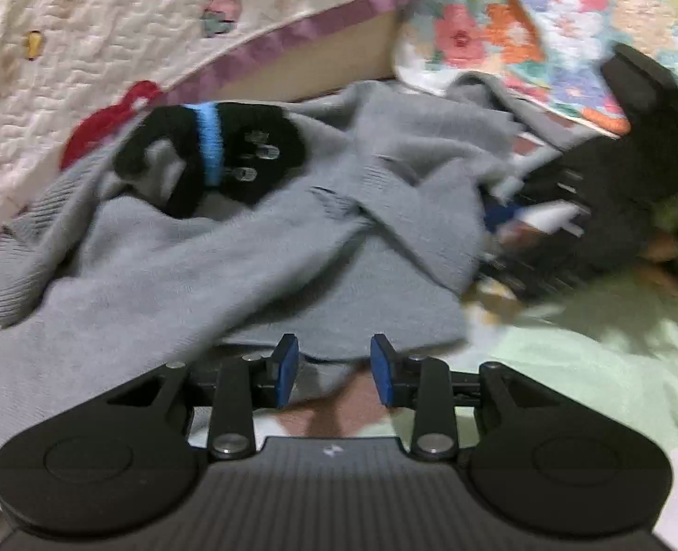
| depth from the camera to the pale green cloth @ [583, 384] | 16.2 cm |
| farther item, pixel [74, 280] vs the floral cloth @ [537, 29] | the floral cloth @ [537, 29] |
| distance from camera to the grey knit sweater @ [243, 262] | 22.5 cm |
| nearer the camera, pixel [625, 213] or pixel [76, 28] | pixel [625, 213] |
